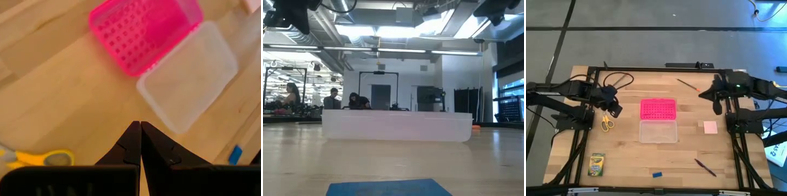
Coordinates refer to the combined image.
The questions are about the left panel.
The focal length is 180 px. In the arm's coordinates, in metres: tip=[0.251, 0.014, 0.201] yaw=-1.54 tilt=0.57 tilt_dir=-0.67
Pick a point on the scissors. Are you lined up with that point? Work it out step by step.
Scissors: at (36, 158)
Spot straight below the gripper: (82, 120)
Gap right in the picture ≈ -0.071 m
Gap up in the picture ≈ -0.059 m
Picture right, in the arm's axes = (cos(yaw), sin(yaw)) = (cos(-1.54), sin(-1.54)) = (0.031, -1.000)
Picture up, in the arm's axes = (-sin(yaw), cos(yaw)) = (1.000, 0.031)
Move = gap right × picture right + gap up × picture up = -0.071 × (0.031, -1.000) + (-0.059) × (1.000, 0.031) = (-0.061, 0.069) m
New position = tip + move = (0.251, 0.014) + (-0.061, 0.069) = (0.190, 0.083) m
Length of the move = √((-0.061)² + 0.069²) = 0.092 m
Lined up (within 0.02 m)? 0.092 ≥ 0.02, so no
